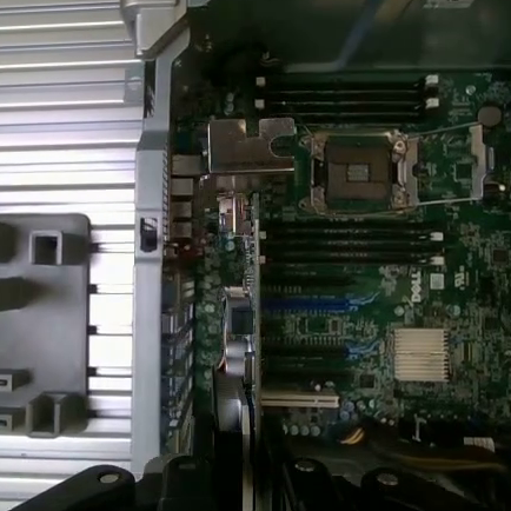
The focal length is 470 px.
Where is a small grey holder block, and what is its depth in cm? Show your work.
Location: (52, 413)
Edges: (26, 415), (85, 415)
Span in pixels = 85 − 26 = 59 px
Real span ≈ 5.4 cm
Depth = focal length × real span / span in pixels = 470 × 5.4 / 59 = 43.0 cm
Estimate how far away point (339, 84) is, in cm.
41.3
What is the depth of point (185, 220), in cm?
40.6
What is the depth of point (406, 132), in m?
0.408
